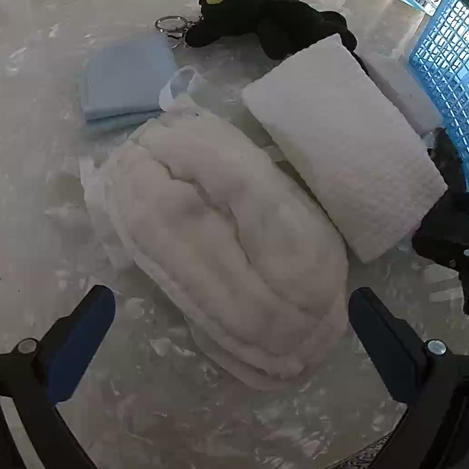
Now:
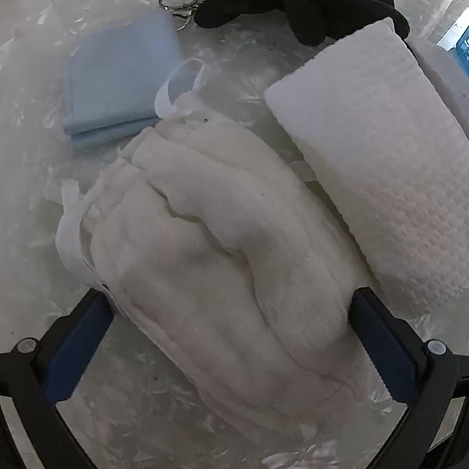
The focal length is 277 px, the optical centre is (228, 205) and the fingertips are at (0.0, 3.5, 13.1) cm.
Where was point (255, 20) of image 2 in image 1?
[234, 41]
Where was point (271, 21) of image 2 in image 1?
[246, 42]
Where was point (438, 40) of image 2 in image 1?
[393, 55]
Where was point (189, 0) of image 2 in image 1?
[180, 24]
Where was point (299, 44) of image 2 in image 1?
[269, 60]
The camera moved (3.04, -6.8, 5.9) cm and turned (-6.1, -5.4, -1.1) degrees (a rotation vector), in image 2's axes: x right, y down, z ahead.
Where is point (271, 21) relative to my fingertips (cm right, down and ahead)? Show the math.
In image 1: (246, 42)
Lens distortion: too large to triangulate
Estimated depth ≈ 13.9 cm
Right of the camera ≈ 2.6 cm
Down from the camera ≈ -11.1 cm
From the fingertips = (right, down, depth) - fingertips = (2.6, -11.1, 13.9) - (0.0, 3.5, 13.1) = (2.6, -14.6, 0.8) cm
Would the fingertips close on that exact spot? no
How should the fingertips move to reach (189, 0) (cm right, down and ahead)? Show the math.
In image 1: (180, 24)
Lens distortion: too large to triangulate
Estimated depth ≈ 13.7 cm
Right of the camera ≈ -2.5 cm
Down from the camera ≈ -12.9 cm
From the fingertips = (right, down, depth) - fingertips = (-2.5, -12.9, 13.7) - (0.0, 3.5, 13.1) = (-2.5, -16.4, 0.6) cm
Would the fingertips close on that exact spot? no
